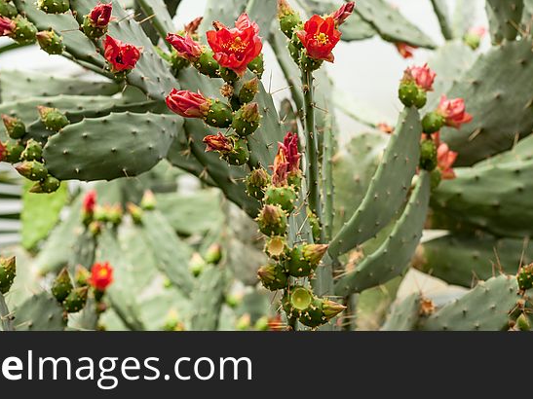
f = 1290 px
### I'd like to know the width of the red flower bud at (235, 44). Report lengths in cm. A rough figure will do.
5 cm

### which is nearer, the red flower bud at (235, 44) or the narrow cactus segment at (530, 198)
The red flower bud

